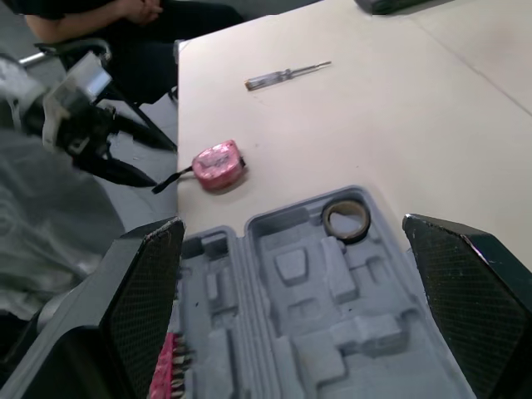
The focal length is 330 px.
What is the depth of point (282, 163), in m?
0.380
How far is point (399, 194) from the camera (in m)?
0.311
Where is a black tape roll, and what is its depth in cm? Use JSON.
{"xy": [350, 207], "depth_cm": 30.5}
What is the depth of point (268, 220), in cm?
31.2
